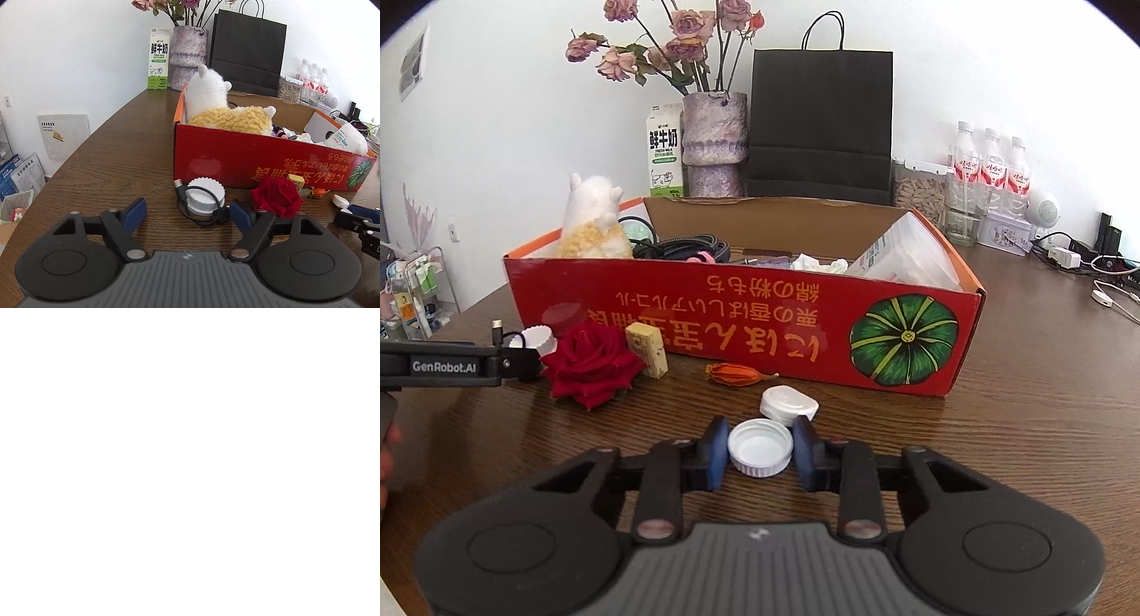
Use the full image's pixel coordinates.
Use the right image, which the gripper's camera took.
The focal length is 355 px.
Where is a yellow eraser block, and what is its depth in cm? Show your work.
Location: (649, 350)
Opposite edges: (639, 322), (654, 378)
Apparent size = √((654 − 639)² + (378 − 322)²) = 58 px
True size ≈ 3.5 cm
Depth = focal length × true size ÷ apparent size = 355 × 3.5 ÷ 58 = 21.4 cm
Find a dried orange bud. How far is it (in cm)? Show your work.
Location: (736, 375)
Opposite edges: (705, 372), (773, 378)
Apparent size = √((773 − 705)² + (378 − 372)²) = 68 px
True size ≈ 4.1 cm
Depth = focal length × true size ÷ apparent size = 355 × 4.1 ÷ 68 = 21.4 cm
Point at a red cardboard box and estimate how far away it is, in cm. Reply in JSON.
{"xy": [713, 308], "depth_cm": 19.5}
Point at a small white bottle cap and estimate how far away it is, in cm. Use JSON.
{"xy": [761, 449], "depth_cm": 13.6}
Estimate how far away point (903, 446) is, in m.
0.17
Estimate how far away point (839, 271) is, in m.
0.29
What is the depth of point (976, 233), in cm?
50.6
